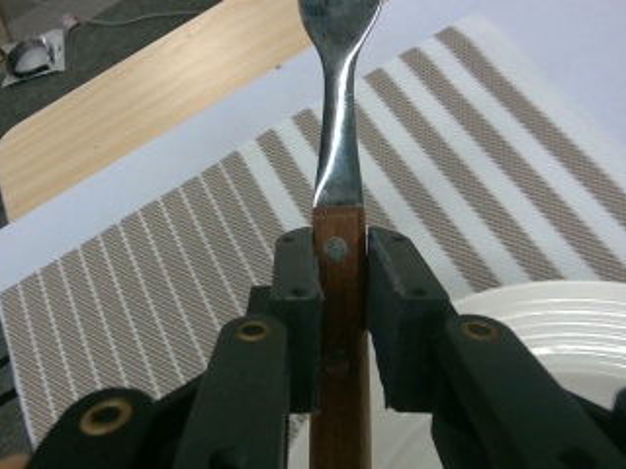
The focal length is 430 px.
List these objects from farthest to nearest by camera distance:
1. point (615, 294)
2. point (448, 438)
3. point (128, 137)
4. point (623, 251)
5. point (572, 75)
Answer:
point (128, 137)
point (572, 75)
point (623, 251)
point (615, 294)
point (448, 438)

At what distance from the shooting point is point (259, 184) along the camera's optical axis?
8.75 inches

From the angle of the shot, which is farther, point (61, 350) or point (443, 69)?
point (443, 69)

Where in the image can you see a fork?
(339, 137)

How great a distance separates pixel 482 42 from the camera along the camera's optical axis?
0.236 meters

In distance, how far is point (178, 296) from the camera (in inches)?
8.14

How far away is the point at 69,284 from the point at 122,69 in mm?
164

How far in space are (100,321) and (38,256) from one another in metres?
0.059

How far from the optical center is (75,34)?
4.421 ft

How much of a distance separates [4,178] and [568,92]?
1.138 feet

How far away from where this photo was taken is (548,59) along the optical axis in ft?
0.740

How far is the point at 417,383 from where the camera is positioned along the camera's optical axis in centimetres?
7.5

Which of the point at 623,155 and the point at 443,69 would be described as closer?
the point at 623,155

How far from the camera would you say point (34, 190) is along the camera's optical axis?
10.74 inches

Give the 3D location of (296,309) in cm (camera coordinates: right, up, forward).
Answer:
(-0.3, -1.3, 7.4)

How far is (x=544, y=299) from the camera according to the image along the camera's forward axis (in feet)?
0.495

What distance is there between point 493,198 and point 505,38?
99 mm

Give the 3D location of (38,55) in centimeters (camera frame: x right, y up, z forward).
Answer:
(-88.2, 57.5, 133.7)
